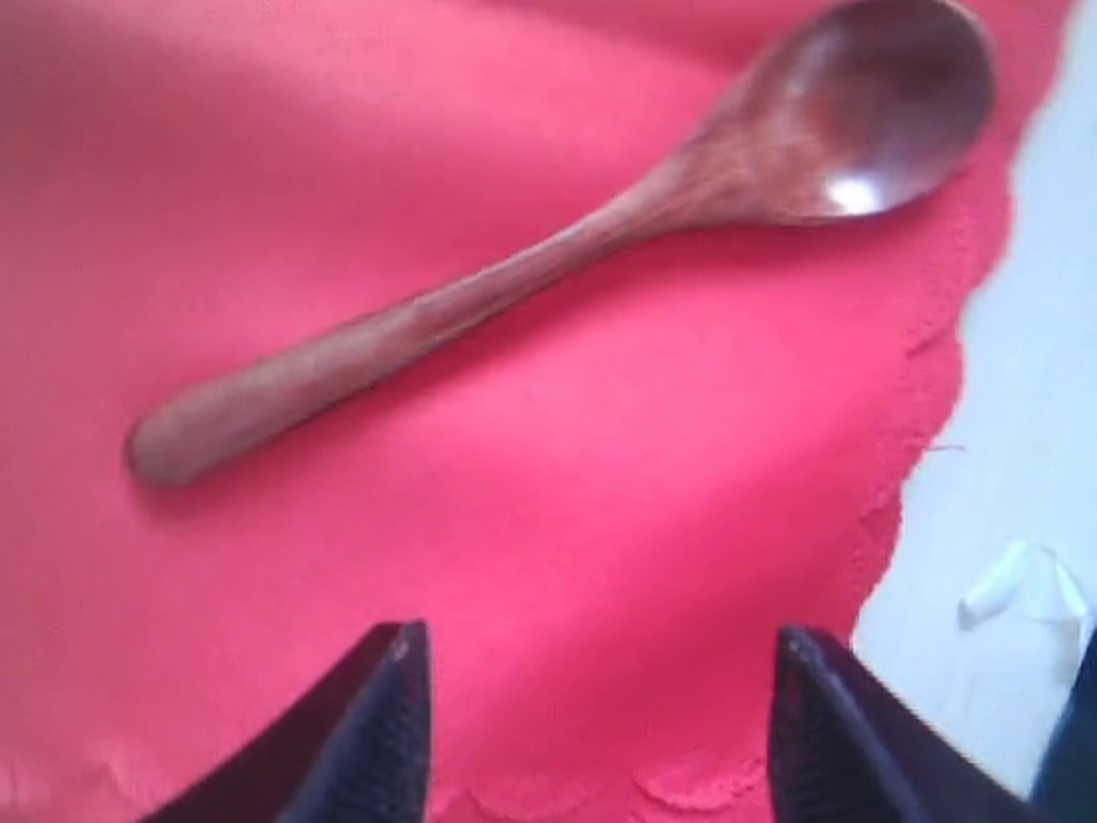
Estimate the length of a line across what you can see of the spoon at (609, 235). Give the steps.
True size: about 18.8 cm
Edge pixels: (132, 474), (988, 46)
Size in the image = sqrt((988 - 132)^2 + (474 - 46)^2) = 957 px
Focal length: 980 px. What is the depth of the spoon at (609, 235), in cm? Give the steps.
Depth = focal length * true size / size in the image = 980 * 18.8 / 957 = 19.3 cm
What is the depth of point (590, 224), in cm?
19.7
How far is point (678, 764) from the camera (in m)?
0.23
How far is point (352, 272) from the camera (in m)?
0.19
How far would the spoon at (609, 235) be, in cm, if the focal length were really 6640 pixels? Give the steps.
Depth = focal length * true size / size in the image = 6640 * 18.8 / 957 = 130.4 cm
